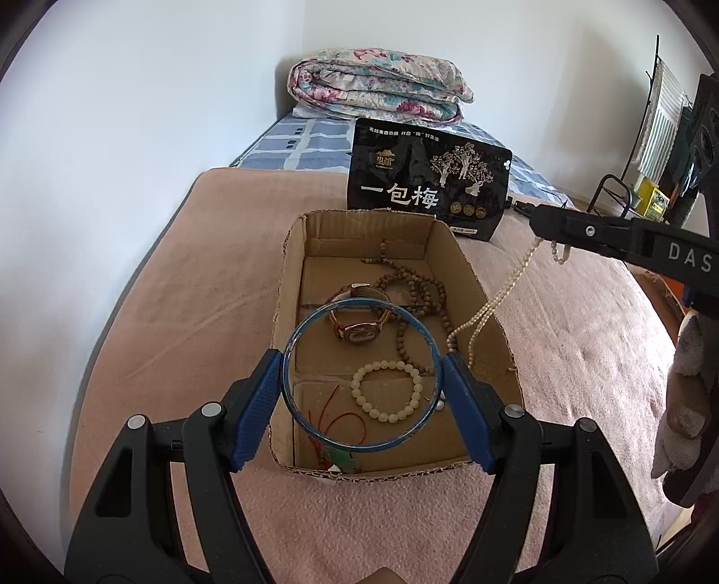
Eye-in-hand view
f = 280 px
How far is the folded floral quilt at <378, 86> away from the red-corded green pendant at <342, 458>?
Roughly 114.1 cm.

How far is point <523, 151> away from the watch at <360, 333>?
Roughly 192.6 cm.

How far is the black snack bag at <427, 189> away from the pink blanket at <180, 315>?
Roughly 35.6 cm.

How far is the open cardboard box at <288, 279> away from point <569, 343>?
Roughly 34.3 cm.

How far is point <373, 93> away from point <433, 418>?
Roughly 109.9 cm.

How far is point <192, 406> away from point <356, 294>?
Roughly 19.1 cm.

